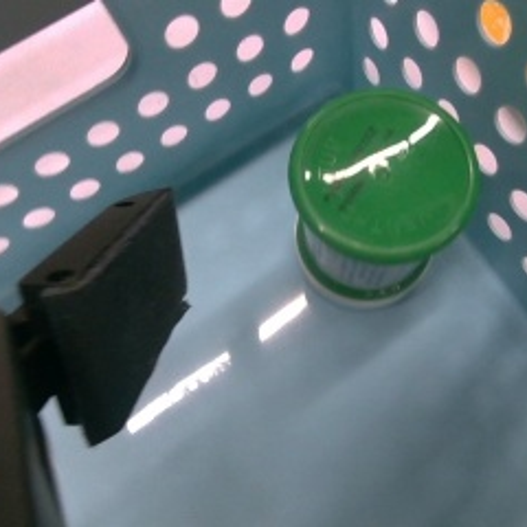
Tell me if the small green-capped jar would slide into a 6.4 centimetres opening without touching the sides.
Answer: Yes.
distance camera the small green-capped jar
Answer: The depth is 9.8 centimetres.
